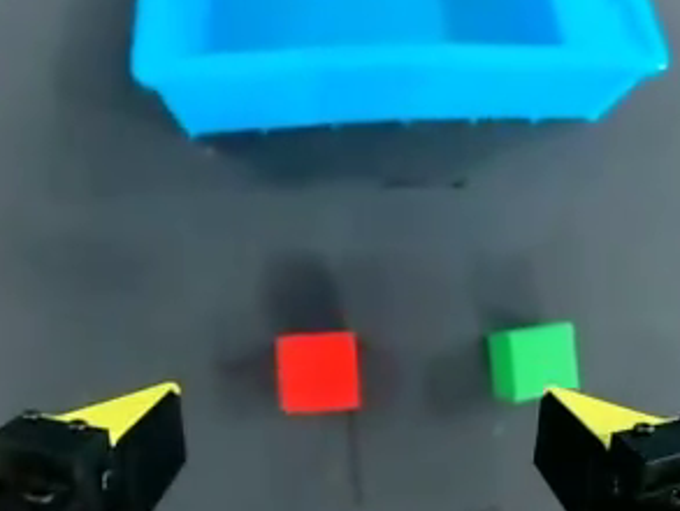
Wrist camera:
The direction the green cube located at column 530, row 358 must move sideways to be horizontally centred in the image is left.
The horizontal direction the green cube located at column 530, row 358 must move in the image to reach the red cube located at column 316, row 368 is left.
